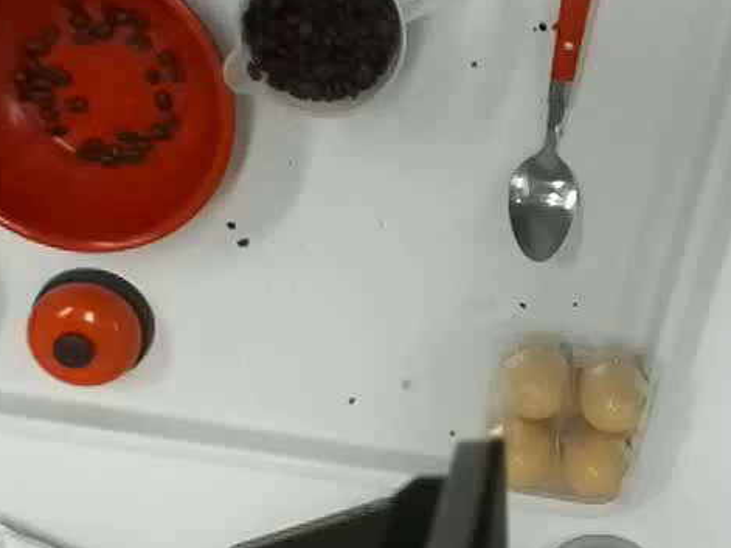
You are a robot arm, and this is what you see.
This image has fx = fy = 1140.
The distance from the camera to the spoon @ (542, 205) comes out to 679 millimeters.
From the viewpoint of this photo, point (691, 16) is 638 millimeters away.
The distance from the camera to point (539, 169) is 678 millimeters.
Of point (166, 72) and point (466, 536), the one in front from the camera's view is point (466, 536).
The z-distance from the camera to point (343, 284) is 725 millimeters.
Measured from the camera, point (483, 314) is 721 millimeters away.
